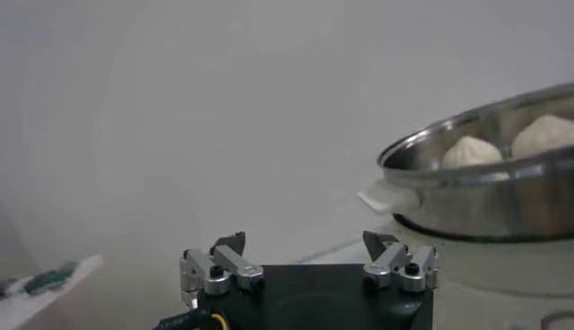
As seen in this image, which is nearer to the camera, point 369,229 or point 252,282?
point 252,282

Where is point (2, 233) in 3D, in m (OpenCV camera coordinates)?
(-0.648, 0.148, 0.659)

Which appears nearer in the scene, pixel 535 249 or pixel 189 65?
pixel 535 249

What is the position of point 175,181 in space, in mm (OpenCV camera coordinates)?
(-255, 31, 656)

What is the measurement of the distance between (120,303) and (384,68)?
812 mm

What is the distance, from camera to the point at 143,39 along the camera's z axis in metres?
0.608

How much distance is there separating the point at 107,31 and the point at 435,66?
70.0cm

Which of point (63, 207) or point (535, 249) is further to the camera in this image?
point (63, 207)

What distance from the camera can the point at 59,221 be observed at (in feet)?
2.164

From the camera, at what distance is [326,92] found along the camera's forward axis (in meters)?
0.640

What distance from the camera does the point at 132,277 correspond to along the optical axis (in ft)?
2.245

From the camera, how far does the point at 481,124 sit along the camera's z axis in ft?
1.498

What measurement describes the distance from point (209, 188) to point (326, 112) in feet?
1.015

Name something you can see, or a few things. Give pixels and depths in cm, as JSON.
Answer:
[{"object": "steamer", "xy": [484, 185], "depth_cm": 23.9}]

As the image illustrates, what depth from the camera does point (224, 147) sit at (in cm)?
64.8

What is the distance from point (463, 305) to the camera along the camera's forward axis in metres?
0.312

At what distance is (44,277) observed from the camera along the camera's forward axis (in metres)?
0.487

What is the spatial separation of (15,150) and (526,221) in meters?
0.883
